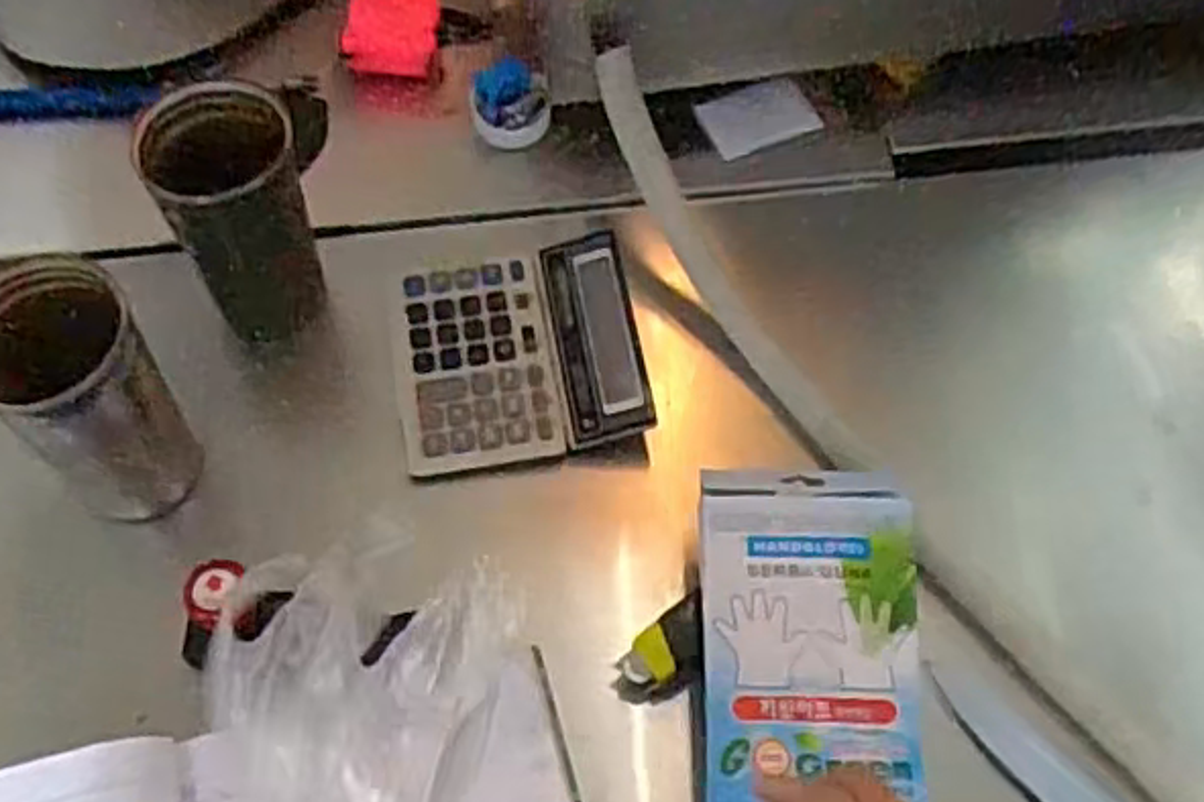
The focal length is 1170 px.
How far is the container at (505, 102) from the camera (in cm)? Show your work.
Opposite edges: (509, 54), (509, 151)
Actual size ≈ 6.7 cm
Size in the image = 151 - 54 = 97 px
Depth = focal length * actual size / size in the image = 1170 * 6.7 / 97 = 80.8 cm
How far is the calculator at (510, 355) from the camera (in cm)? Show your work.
Opposite edges: (398, 384), (638, 329)
Actual size ≈ 15.2 cm
Size in the image = sqrt((638 - 398)^2 + (384 - 329)^2) = 246 px
Depth = focal length * actual size / size in the image = 1170 * 15.2 / 246 = 72.3 cm
